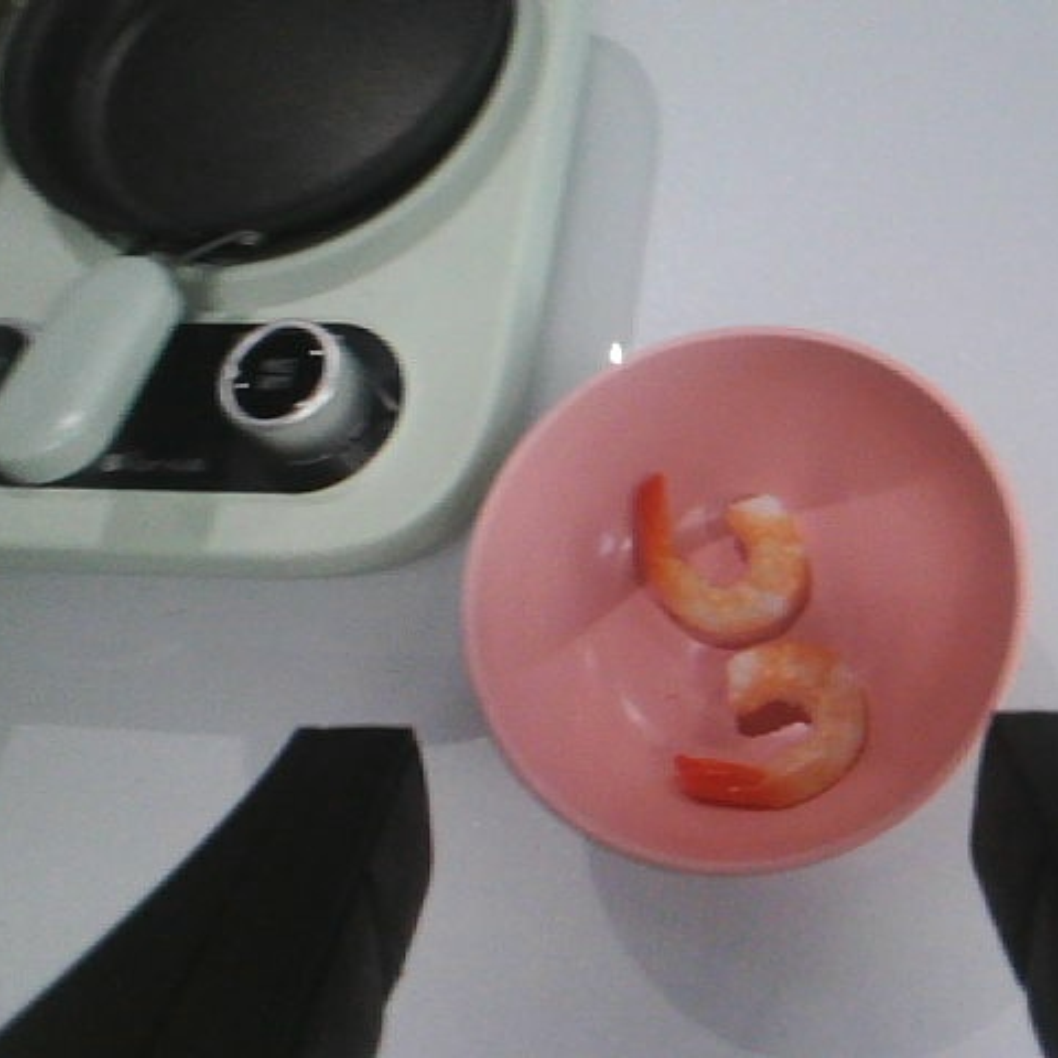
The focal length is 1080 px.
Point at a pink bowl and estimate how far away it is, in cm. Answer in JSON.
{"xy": [596, 688], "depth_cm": 29.1}
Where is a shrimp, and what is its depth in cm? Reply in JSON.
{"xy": [805, 677], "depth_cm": 28.6}
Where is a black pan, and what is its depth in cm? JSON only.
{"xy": [179, 122], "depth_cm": 34.4}
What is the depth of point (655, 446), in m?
0.293
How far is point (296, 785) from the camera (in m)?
0.092
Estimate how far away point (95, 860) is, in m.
0.319
